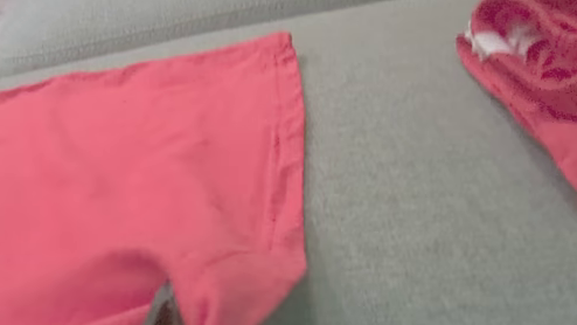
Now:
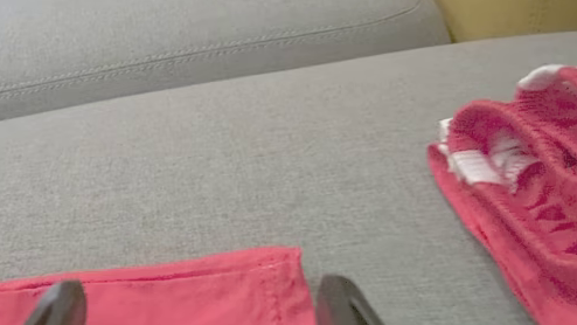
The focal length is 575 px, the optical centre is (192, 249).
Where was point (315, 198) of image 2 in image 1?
[363, 79]
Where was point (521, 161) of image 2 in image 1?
[531, 40]
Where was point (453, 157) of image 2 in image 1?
[475, 39]
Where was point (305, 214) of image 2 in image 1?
[355, 89]
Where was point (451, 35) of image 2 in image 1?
out of view
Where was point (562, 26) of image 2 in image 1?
out of view
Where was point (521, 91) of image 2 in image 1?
out of view
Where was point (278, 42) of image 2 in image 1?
out of view
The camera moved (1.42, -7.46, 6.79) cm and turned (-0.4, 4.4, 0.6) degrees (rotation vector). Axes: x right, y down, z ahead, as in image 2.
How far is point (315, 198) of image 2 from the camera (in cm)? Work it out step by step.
Same point in image 1: (363, 79)
Lens distortion: small
Without the rotation = (363, 79) rotated by (0.4, -4.4, -0.6) degrees = (314, 76)
Parallax in y = 76 − 198 = -122 px
Pixels from centre = 76 − 249 = -173 px
Depth = (focal length × move down − pixels from centre × move ahead) ÷ parallax = (575 × (-7.46) − (-173) × 6.79) ÷ (-122) = (-4289.5 − (-1174.67)) ÷ (-122) = -3114.83 ÷ (-122) = 25.5 cm
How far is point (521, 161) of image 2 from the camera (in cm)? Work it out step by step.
Same point in image 1: (531, 40)
Lens distortion: small
Without the rotation = (531, 40) rotated by (0.4, -4.4, -0.6) degrees = (473, 41)
Parallax in y = 41 − 161 = -120 px
Pixels from centre = 41 − 249 = -208 px
Depth = (focal length × move down − pixels from centre × move ahead) ÷ parallax = (575 × (-7.46) − (-208) × 6.79) ÷ (-120) = (-4289.5 − (-1412.32)) ÷ (-120) = -2877.18 ÷ (-120) = 24.0 cm
